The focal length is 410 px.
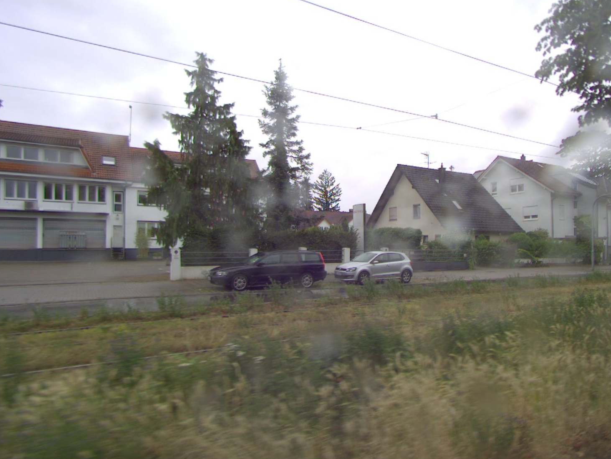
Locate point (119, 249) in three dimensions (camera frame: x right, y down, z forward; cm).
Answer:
(-1778, 190, 4075)

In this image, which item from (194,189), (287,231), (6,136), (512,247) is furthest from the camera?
(6,136)

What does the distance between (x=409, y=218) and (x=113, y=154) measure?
2984cm

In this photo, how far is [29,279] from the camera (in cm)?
1771

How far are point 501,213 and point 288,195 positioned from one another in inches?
961

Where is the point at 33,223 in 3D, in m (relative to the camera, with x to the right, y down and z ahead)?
(-24.27, -0.53, 38.41)

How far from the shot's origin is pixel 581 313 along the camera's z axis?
5.67m

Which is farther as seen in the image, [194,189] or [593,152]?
[593,152]

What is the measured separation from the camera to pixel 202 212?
2158 centimetres

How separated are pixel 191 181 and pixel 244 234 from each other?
365 cm

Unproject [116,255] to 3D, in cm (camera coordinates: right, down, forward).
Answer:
(-1769, 237, 3984)

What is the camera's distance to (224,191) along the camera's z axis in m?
20.8

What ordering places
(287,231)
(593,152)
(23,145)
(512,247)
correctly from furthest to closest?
(593,152)
(23,145)
(512,247)
(287,231)

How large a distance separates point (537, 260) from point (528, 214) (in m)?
12.6

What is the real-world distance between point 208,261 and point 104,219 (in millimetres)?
25033

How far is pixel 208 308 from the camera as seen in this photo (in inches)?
387

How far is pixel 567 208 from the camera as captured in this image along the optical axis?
1638 inches

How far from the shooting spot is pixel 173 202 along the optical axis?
1881 centimetres

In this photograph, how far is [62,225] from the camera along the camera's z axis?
129 feet

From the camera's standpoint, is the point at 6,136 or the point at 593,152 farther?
the point at 593,152

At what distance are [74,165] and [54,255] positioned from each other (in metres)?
8.07

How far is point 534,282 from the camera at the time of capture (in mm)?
15621

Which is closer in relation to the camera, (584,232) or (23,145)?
(584,232)
